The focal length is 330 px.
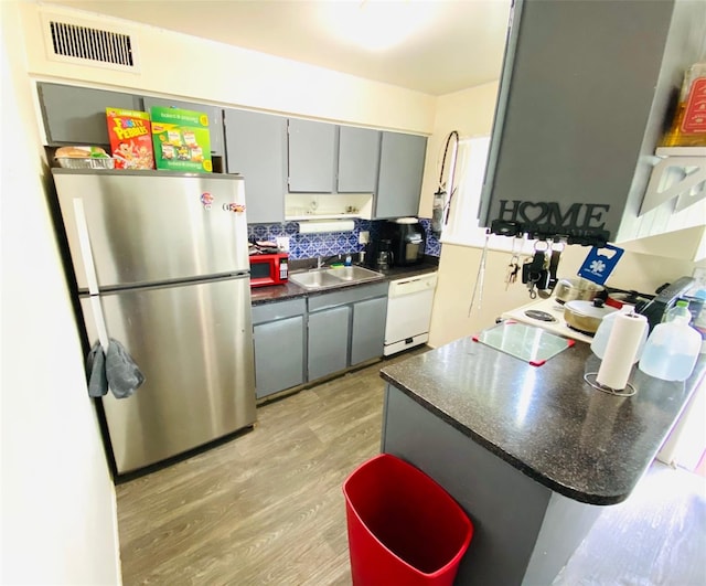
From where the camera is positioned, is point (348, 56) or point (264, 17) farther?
point (348, 56)

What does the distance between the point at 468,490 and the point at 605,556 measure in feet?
3.70

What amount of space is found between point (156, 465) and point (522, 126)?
7.80ft

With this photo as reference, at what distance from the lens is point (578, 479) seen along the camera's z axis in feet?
2.58

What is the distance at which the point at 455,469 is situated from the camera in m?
1.06

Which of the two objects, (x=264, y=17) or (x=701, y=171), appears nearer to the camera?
(x=701, y=171)

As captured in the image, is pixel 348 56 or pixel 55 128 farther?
pixel 348 56

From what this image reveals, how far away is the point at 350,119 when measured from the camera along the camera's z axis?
8.46 ft

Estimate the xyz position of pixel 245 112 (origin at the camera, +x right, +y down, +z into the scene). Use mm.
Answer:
(-690, -1161, 2135)

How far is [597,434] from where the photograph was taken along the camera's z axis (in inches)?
37.5

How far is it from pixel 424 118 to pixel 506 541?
3018mm

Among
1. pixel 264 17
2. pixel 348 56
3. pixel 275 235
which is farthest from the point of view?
pixel 275 235

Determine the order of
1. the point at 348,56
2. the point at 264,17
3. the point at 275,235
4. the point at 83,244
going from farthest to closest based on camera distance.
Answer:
the point at 275,235
the point at 348,56
the point at 264,17
the point at 83,244

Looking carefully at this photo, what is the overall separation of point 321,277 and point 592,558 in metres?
2.43

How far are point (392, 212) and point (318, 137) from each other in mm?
952

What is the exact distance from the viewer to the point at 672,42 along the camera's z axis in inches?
24.3

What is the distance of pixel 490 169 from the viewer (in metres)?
0.83

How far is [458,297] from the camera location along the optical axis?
3.06 m

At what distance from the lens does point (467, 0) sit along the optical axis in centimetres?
146

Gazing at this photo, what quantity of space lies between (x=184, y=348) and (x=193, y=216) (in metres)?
0.71

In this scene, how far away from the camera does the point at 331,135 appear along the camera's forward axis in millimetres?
2521

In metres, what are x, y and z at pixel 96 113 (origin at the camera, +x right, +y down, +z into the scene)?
(-1.35, -0.95, 1.75)

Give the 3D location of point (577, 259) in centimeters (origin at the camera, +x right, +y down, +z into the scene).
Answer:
(141, -21, 208)
